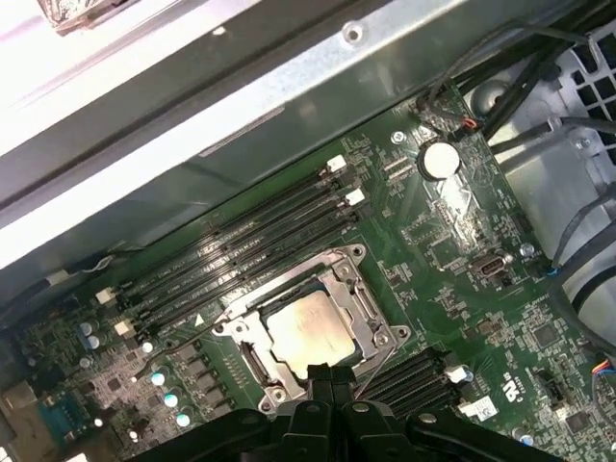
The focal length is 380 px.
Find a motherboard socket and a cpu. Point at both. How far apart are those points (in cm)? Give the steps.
Motherboard socket: pixel (357, 289), depth ~ 22.3 cm
Cpu: pixel (307, 331), depth ~ 22.3 cm
Gap across the image ~ 3.8 cm
Depth gap = 22.3 - 22.3 = 0.0 cm
Straight-line distance = sqrt(gap across the image**2 + depth gap**2) = sqrt(3.8**2 + 0.0**2) = 3.8 cm
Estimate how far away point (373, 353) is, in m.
0.225
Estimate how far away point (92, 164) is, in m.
0.076
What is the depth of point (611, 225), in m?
0.167
